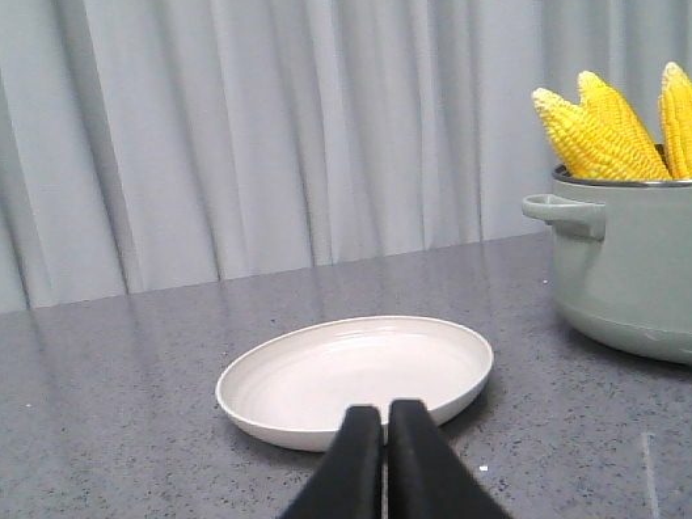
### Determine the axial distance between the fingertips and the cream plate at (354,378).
13.1 in

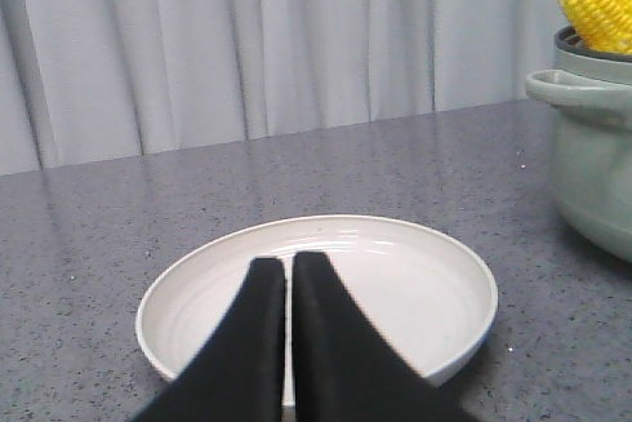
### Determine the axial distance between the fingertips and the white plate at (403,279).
9.2 in

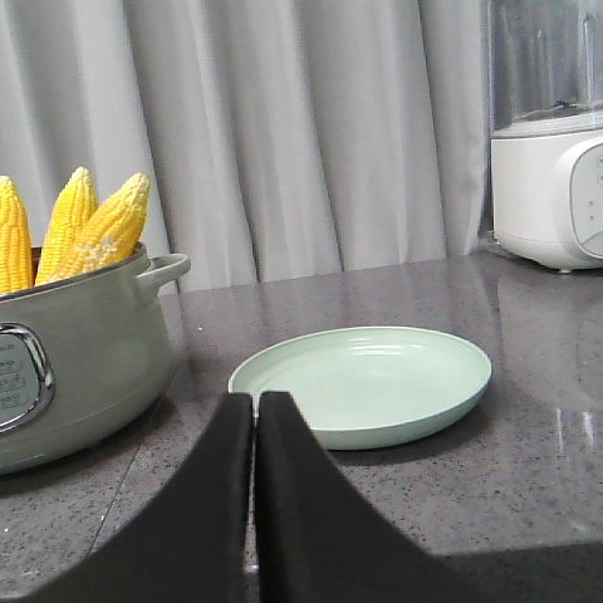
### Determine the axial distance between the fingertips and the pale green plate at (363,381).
13.6 in

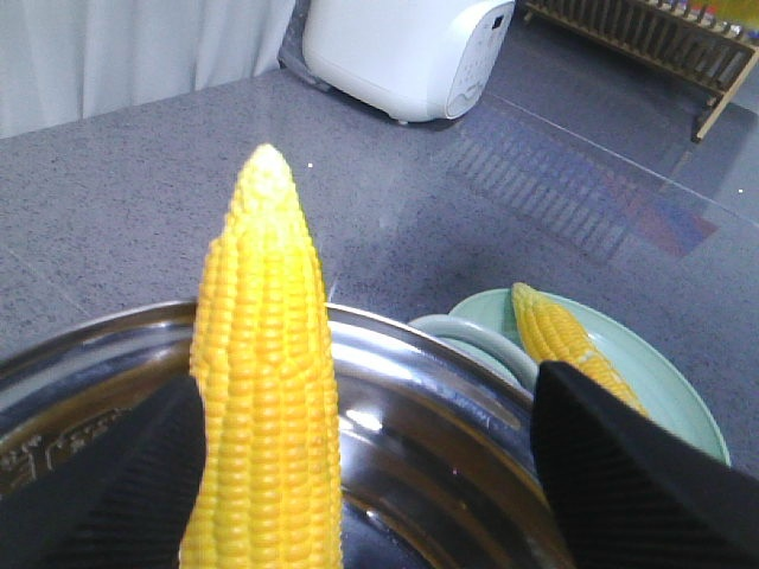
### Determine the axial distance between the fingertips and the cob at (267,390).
1.2 in

